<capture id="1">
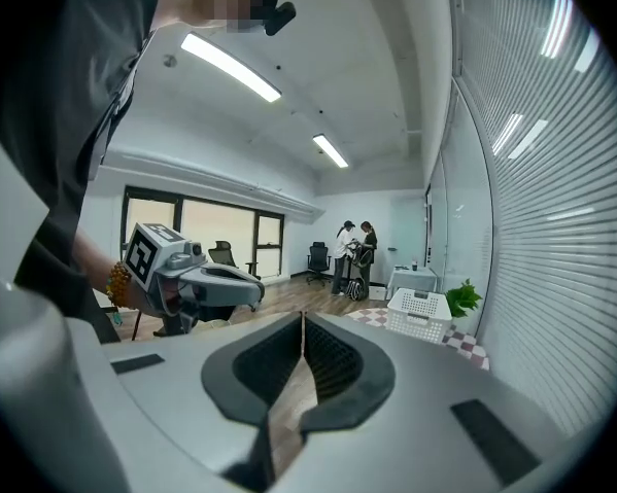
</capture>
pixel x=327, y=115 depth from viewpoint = 2.38 m.
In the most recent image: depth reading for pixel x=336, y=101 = 2.00 m.
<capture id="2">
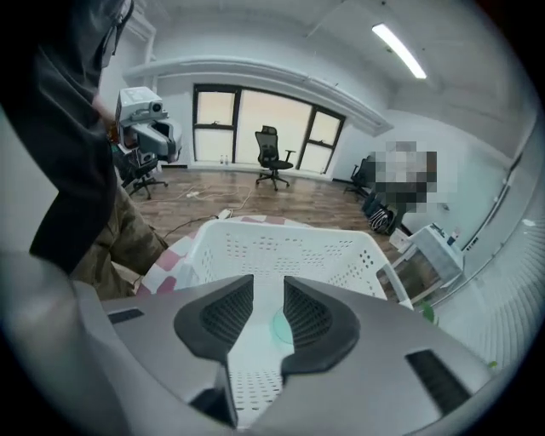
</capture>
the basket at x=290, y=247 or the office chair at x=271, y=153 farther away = The office chair.
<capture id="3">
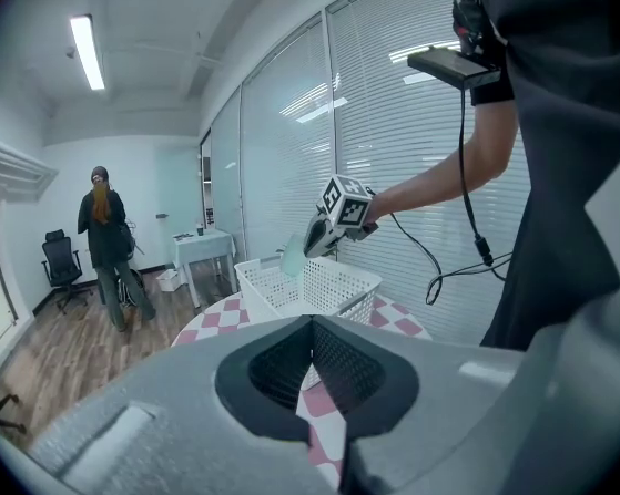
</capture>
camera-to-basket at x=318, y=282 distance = 0.57 m.
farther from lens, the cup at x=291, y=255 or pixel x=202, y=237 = Pixel x=202, y=237.
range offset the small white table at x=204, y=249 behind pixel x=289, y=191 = 0.67 m.
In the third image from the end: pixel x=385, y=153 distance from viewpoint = 3.52 m.
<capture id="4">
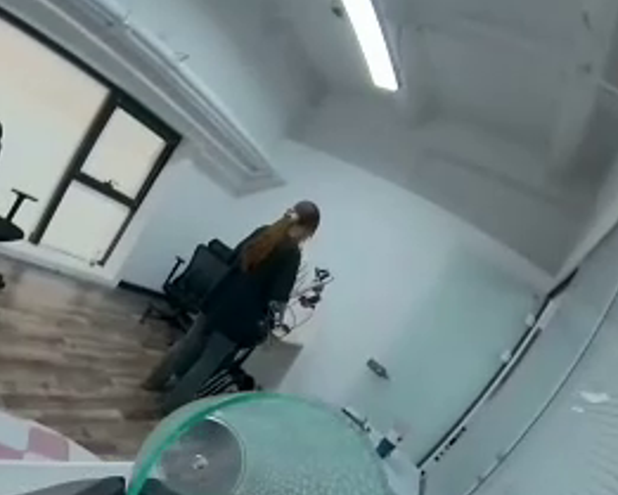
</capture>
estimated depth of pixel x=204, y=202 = 4.20 m.
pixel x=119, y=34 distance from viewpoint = 2.15 m.
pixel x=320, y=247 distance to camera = 3.95 m.
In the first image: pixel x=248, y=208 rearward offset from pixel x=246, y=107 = 1.42 m.
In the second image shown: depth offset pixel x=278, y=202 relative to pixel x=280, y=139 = -0.75 m.
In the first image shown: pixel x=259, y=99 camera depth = 1.87 m.
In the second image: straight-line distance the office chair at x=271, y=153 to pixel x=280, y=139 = 0.79 m.
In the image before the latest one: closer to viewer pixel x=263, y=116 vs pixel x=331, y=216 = Pixel x=331, y=216.
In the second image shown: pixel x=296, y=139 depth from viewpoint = 2.92 m.
